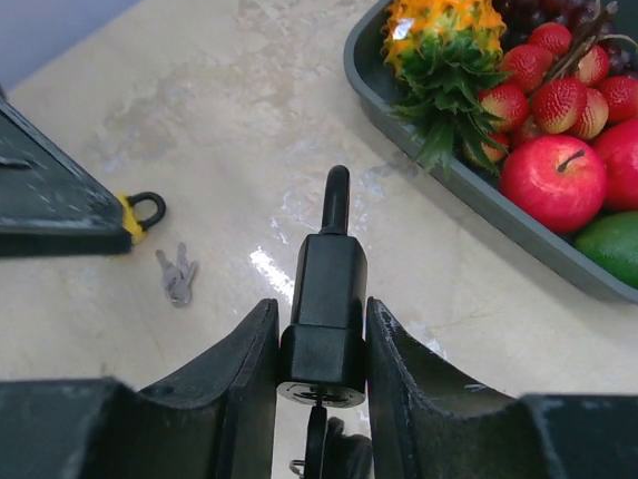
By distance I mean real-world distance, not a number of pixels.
how far between pixel 472,28 and pixel 355,308 29.7 cm.
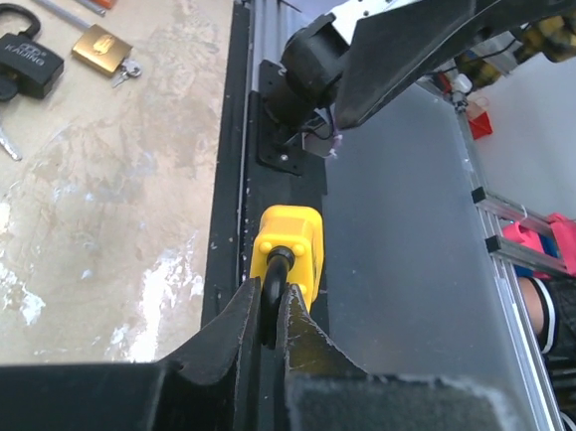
how far between pixel 3,289 and pixel 212,148 26.2 cm.
